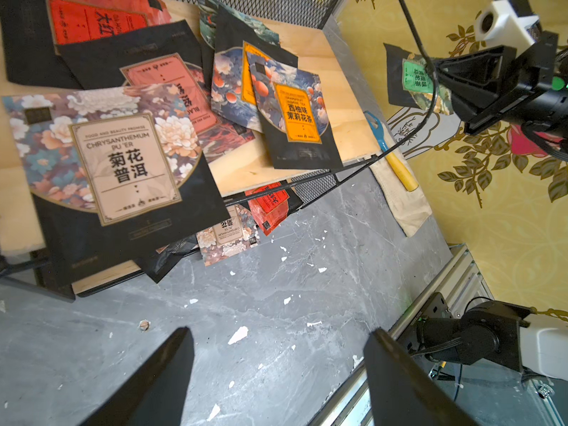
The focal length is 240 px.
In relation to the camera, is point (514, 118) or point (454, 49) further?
point (454, 49)

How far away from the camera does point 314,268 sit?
375 millimetres

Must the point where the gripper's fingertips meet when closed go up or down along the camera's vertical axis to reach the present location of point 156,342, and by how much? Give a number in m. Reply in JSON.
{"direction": "down", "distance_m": 0.077}

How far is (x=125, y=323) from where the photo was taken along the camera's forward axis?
235 millimetres

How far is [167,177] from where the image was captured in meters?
0.13

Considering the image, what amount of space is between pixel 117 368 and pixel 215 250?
0.14m

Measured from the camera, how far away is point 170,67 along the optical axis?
0.480 ft

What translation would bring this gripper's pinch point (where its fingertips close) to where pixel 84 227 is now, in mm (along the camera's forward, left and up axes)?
(10, 89, 42)

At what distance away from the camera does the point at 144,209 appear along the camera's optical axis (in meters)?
0.12

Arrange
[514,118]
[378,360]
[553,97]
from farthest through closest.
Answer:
1. [514,118]
2. [553,97]
3. [378,360]

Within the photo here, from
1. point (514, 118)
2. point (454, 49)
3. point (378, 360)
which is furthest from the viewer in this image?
point (454, 49)

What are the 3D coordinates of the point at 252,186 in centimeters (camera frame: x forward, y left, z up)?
(16.4, 2.2, 1.8)

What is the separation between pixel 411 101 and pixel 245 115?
0.20 metres

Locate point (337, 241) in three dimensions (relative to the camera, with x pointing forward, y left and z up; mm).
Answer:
(416, -91, -46)

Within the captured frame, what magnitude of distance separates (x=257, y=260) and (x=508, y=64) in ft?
1.13

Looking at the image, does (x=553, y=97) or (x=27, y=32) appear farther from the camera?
(x=553, y=97)

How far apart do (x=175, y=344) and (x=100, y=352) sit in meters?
0.20

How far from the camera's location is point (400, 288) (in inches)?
18.31

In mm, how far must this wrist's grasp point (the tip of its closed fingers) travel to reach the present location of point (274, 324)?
236

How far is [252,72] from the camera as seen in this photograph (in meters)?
0.18

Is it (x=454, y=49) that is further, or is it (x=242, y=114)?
(x=454, y=49)

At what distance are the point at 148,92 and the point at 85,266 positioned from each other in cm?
9.4

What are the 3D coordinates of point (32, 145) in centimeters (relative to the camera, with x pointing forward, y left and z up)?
(10.5, 11.7, 2.9)

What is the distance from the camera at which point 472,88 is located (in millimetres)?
254

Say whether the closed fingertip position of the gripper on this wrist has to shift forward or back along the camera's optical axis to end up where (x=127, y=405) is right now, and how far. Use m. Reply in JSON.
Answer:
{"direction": "back", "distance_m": 0.036}

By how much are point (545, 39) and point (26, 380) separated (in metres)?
0.54

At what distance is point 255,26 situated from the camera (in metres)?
0.21
